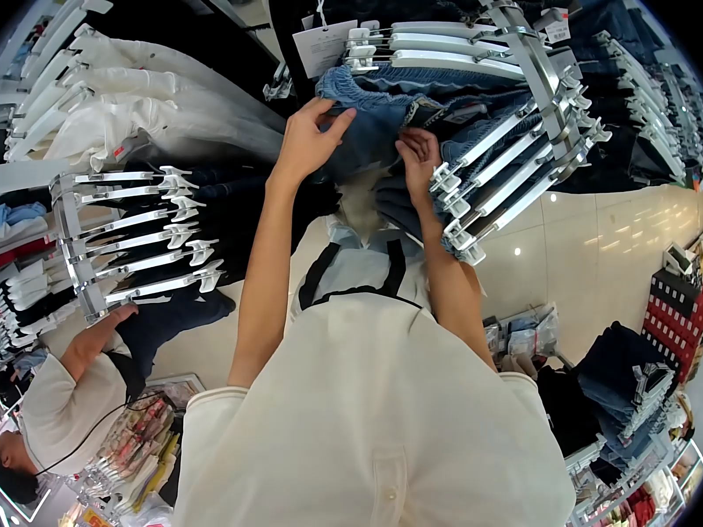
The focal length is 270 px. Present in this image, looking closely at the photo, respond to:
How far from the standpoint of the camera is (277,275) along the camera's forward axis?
13.85 inches

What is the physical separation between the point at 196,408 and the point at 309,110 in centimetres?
40.1

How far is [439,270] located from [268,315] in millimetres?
270

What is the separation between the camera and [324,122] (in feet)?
1.19

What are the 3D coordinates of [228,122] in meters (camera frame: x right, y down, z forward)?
(-0.215, -0.258, 0.398)

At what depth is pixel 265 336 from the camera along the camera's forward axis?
0.33 m

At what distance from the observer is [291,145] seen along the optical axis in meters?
0.32

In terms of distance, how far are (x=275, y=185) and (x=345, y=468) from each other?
325 mm

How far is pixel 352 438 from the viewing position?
7.48 inches

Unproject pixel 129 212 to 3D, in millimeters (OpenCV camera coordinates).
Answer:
(-394, -100, 353)

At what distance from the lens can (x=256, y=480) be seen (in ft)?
0.52

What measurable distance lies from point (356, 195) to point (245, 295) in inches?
42.07

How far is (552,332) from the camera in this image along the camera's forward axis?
1.36m

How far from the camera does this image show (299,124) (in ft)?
1.02

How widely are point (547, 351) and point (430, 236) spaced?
175.5 centimetres

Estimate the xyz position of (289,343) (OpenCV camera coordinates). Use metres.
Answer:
(-0.079, 0.101, 0.325)

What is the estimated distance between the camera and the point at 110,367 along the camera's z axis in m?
0.55

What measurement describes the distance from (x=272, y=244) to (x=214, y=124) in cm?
22.4
